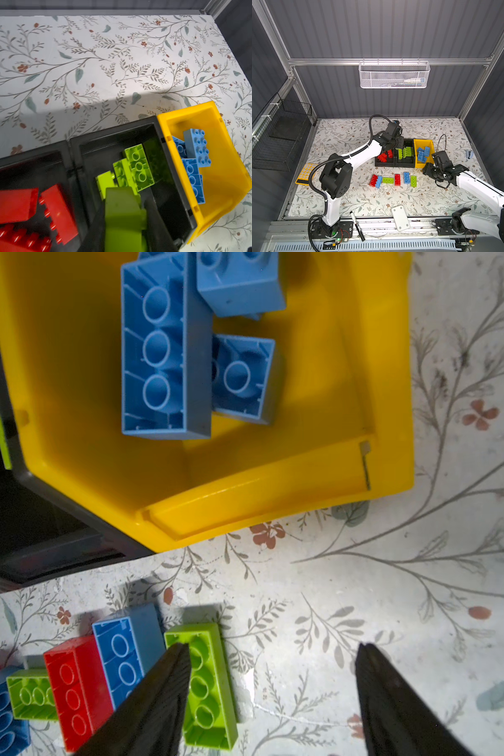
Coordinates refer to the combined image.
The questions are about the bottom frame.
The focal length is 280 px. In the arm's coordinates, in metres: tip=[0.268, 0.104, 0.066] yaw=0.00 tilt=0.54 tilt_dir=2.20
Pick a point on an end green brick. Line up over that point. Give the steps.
End green brick: pixel (207, 681)
Where the gripper would land: (314, 599)
Error right in the image ≈ -0.059 m
Error up in the image ≈ -0.049 m
Image right, in the arm's axes = (cos(yaw), sin(yaw)) = (cos(0.00), sin(0.00)) = (1.000, 0.000)
Image up, in the arm's axes = (-sin(yaw), cos(yaw)) = (0.000, 1.000)
Move = error right × image right + error up × image up = -0.059 × (1.000, 0.000) + (-0.049) × (0.000, 1.000) = (-0.059, -0.049) m
New position = tip + move = (0.268, 0.104) + (-0.059, -0.049) = (0.209, 0.055) m
Distance to move = √((-0.059)² + (-0.049)²) = 0.077 m
Lined up already (within 0.02 m)? 0.077 ≥ 0.02, so no
